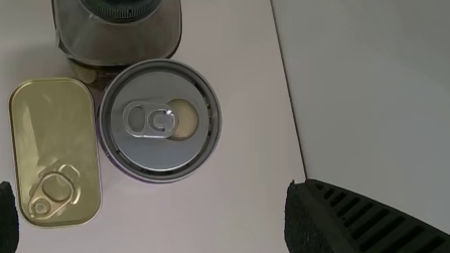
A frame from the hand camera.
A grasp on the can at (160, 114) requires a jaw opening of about 0.055m.
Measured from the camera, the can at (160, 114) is 0.175m away.
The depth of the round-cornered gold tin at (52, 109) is 0.266m.
